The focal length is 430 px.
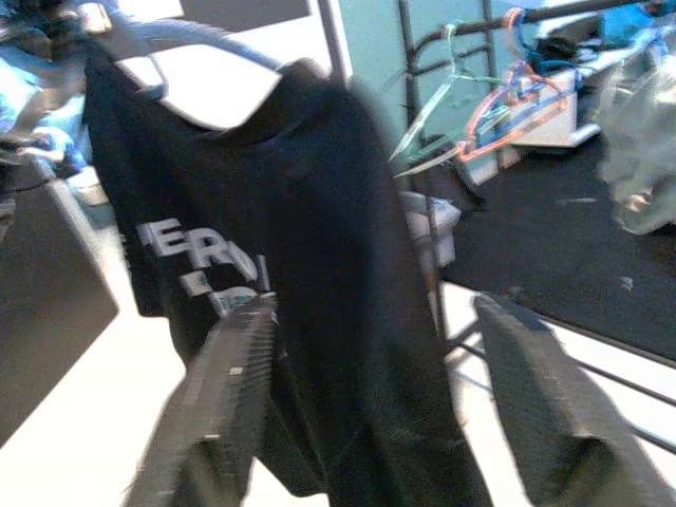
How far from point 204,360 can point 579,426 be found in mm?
68

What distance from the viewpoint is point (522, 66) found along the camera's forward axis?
65.9cm

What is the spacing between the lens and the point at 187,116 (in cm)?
26.5

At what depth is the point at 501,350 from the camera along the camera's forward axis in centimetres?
9.4

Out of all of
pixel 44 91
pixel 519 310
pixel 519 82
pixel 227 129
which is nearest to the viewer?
pixel 519 310

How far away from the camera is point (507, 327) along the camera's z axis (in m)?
0.093

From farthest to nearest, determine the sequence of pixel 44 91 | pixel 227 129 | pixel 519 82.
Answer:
pixel 519 82, pixel 44 91, pixel 227 129

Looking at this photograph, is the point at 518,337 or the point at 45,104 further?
the point at 45,104

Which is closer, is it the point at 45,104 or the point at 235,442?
the point at 235,442

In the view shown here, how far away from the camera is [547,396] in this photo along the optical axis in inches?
2.95

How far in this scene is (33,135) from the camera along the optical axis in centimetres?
37.1

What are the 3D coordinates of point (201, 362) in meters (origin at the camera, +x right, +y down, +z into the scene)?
(-0.027, 0.023, 0.084)

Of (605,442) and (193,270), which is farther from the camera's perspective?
(193,270)

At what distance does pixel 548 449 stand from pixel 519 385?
0.54 inches

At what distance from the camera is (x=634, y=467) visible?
6.3cm

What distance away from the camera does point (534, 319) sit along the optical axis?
95mm

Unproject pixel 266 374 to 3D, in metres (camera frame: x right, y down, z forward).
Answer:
(-0.016, 0.027, 0.091)

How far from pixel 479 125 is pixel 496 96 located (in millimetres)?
52

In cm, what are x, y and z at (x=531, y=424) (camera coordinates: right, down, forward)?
(3.6, 3.3, 7.9)

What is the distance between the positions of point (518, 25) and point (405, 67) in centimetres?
23.1

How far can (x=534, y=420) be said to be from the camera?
3.07 inches

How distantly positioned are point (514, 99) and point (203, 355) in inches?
27.76
